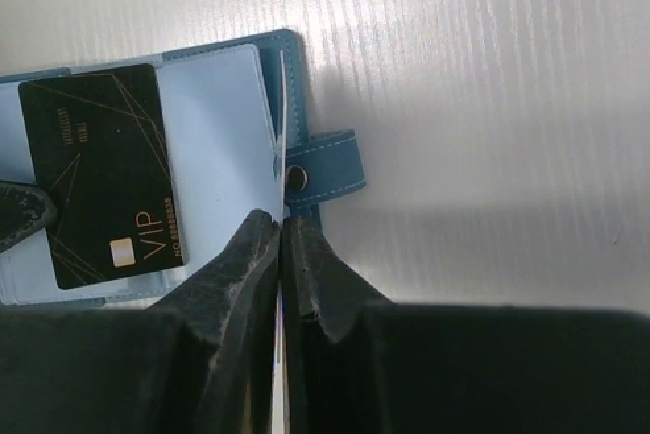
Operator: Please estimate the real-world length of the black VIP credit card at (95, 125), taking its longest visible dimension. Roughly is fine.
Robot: Approximately 8 centimeters.
